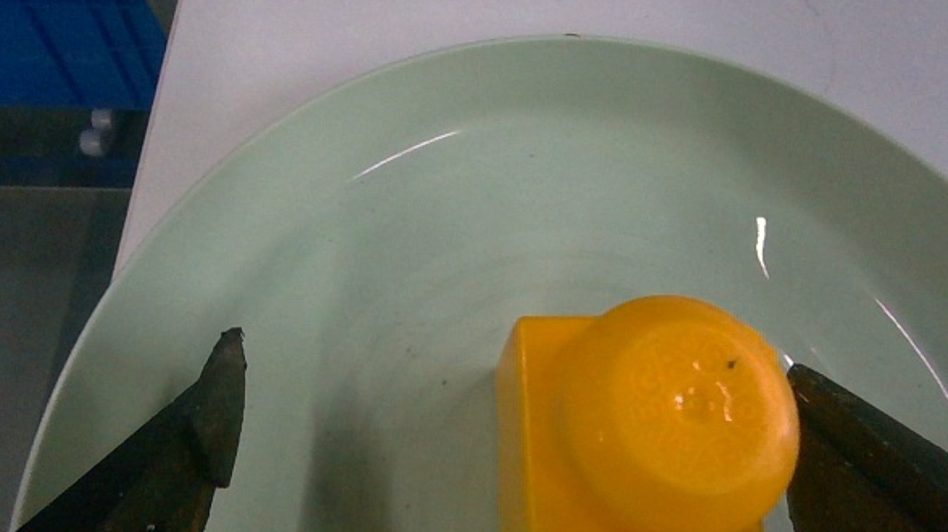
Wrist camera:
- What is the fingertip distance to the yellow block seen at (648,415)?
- approximately 3.7 cm
